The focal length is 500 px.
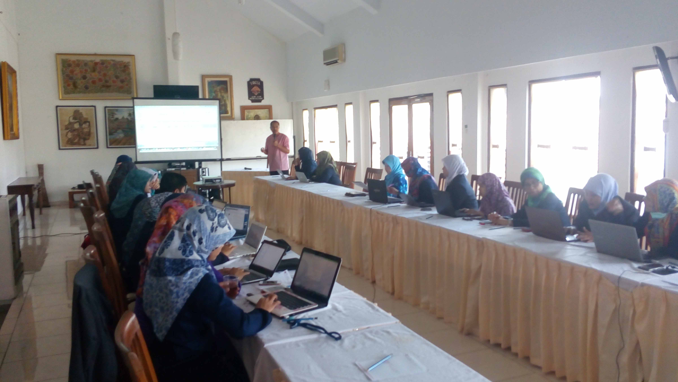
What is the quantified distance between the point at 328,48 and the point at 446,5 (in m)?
3.23

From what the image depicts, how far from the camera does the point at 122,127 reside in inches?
388

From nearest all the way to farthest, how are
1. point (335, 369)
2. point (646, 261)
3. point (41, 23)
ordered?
1. point (335, 369)
2. point (646, 261)
3. point (41, 23)

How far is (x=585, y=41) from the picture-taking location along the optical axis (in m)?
4.21

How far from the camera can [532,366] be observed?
2.74 metres

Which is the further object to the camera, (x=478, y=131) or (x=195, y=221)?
(x=478, y=131)

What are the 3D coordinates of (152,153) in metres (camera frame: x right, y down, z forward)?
(-3.38, -0.68, 9.00)

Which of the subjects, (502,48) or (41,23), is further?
(41,23)

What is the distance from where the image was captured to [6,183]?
7070 millimetres

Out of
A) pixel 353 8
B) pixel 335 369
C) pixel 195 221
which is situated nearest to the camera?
pixel 335 369

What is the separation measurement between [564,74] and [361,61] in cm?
366

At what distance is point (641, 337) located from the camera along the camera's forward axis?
2.09 m

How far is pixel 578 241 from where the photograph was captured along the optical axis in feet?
9.24

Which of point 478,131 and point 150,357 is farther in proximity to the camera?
point 478,131

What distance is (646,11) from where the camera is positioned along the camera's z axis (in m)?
3.69

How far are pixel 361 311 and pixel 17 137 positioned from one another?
7.90m

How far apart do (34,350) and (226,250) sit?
1.70 meters

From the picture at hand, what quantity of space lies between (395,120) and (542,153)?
112 inches

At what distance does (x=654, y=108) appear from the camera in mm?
4020

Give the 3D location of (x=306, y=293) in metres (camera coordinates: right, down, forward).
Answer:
(-0.14, 0.43, 2.07)

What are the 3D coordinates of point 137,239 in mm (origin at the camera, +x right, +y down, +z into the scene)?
(-1165, 282, 2877)

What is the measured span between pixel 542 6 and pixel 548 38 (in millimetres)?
306

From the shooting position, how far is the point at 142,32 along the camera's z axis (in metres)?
9.77
